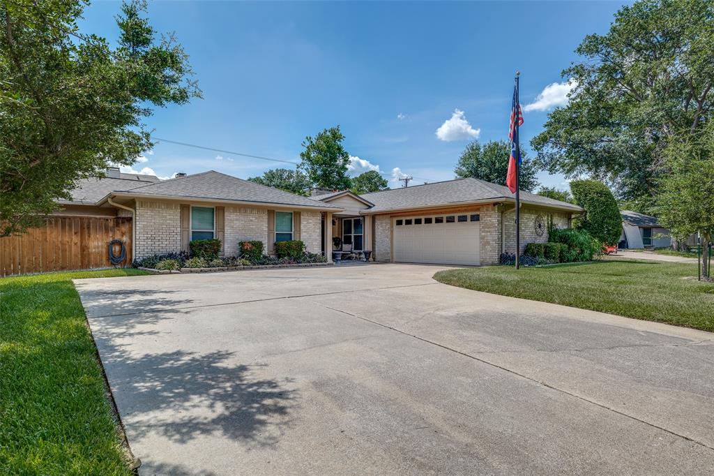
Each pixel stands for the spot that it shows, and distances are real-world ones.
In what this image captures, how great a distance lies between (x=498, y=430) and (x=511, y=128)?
1131 cm

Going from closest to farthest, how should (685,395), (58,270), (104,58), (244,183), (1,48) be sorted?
(685,395)
(1,48)
(104,58)
(58,270)
(244,183)

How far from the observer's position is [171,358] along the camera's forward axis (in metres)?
3.69

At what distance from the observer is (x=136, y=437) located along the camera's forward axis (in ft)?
7.39

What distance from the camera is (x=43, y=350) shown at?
12.0 feet

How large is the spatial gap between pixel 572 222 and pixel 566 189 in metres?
34.5

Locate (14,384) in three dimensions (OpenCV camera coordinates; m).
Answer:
(-2.69, 1.15, 2.85)

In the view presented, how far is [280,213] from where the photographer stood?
15852 mm

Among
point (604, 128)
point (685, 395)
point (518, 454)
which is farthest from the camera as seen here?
point (604, 128)

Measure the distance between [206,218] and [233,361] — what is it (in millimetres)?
11477

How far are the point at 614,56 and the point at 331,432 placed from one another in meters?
34.7

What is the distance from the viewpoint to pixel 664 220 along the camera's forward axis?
9.85 meters

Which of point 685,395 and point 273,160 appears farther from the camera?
point 273,160

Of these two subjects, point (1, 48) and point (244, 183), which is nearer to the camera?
point (1, 48)

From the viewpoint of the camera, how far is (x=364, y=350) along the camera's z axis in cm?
402

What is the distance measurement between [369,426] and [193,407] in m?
1.30

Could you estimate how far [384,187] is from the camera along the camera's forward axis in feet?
193

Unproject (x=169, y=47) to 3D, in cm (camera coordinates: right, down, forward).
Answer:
(-386, -390, 744)

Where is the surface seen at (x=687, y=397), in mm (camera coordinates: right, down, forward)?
(2631, 1267, 2885)

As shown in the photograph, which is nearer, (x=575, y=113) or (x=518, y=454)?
(x=518, y=454)

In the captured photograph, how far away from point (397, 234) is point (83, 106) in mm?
14465

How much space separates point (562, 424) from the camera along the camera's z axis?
2.46 metres

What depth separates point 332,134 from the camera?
111 feet
